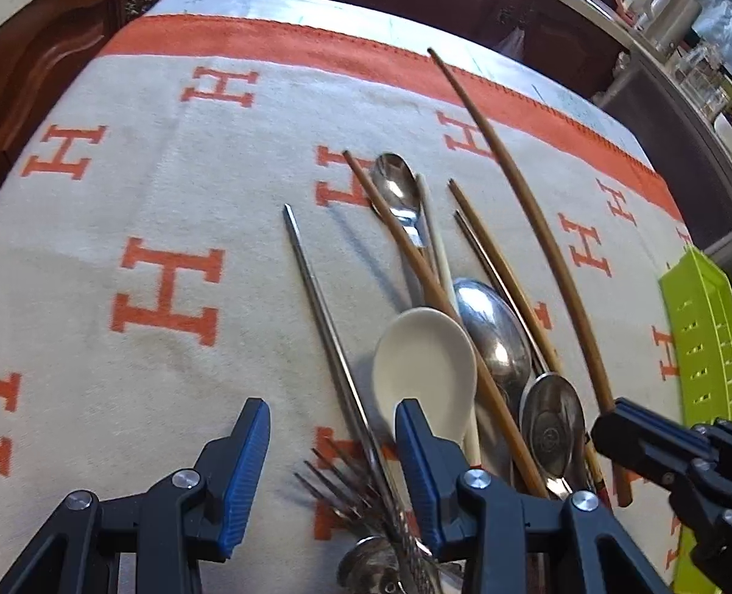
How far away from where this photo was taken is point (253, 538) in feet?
0.36

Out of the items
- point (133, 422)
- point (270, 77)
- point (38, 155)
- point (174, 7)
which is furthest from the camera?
point (174, 7)

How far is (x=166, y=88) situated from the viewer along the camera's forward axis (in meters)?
0.18

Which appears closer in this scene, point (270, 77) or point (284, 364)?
point (284, 364)

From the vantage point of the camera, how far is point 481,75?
1.022 feet

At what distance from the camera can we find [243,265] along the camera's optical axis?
0.15m

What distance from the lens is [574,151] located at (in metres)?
0.30

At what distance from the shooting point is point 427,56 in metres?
0.29

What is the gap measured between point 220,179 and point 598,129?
17.75 inches

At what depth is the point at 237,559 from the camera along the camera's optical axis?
10.3 cm

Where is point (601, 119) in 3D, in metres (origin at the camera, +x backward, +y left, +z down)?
(-0.398, -0.330, -0.243)

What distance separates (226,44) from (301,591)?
332 mm

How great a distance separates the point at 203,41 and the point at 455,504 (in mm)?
316

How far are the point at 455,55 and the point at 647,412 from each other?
1.167ft

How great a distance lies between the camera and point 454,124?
0.25 meters

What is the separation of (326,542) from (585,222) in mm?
271

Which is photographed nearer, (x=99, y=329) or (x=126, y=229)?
(x=99, y=329)

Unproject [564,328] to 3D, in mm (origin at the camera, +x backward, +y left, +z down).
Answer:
(-195, -115, 18)

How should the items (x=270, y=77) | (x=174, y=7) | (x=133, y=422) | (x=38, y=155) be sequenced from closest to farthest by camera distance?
1. (x=133, y=422)
2. (x=38, y=155)
3. (x=270, y=77)
4. (x=174, y=7)

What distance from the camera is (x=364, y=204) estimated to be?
0.19 metres

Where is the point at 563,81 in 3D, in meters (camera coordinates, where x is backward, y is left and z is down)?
(-0.838, -0.579, -0.615)

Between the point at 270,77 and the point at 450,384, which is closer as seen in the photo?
the point at 450,384

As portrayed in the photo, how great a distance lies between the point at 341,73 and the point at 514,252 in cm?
17.2
